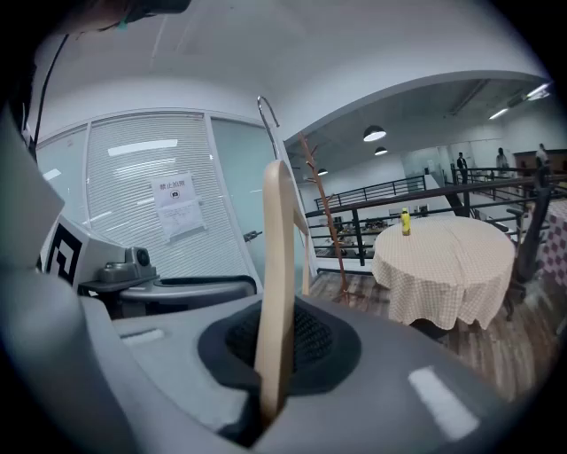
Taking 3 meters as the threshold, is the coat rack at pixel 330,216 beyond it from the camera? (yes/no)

No.

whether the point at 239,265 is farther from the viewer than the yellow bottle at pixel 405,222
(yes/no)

Yes.

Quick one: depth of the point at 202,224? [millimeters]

1011 millimeters.

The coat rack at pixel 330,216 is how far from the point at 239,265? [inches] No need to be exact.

37 inches.

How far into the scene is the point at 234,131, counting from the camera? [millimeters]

1307 millimeters.

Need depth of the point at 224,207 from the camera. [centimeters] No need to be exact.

118 centimeters.

